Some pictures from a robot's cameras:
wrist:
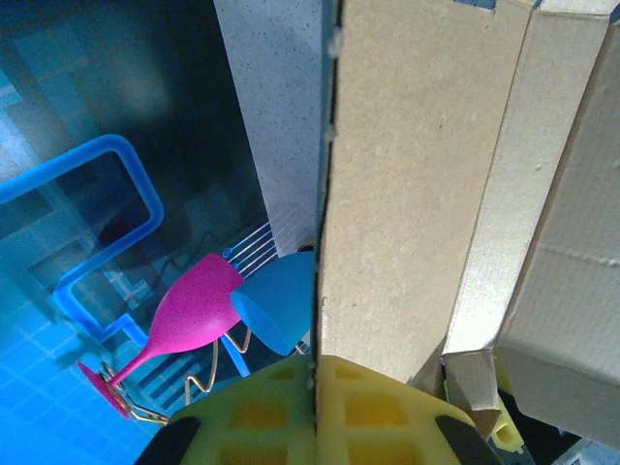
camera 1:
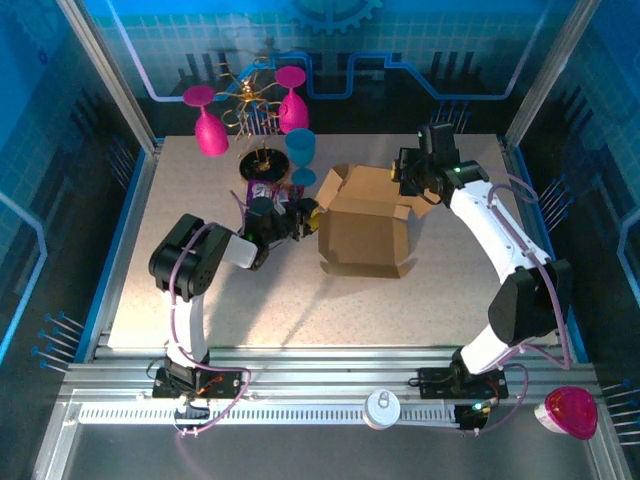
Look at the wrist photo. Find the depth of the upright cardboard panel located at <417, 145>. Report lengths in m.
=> 0.122
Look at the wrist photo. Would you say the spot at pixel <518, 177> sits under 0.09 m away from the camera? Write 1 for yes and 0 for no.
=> 0
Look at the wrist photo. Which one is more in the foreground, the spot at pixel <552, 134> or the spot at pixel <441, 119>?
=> spot at pixel <441, 119>
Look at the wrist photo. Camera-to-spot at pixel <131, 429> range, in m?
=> 0.592
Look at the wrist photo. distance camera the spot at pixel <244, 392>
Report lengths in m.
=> 0.073
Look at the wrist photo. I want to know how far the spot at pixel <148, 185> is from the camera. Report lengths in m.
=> 0.433
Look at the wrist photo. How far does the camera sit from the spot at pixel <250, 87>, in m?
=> 0.437
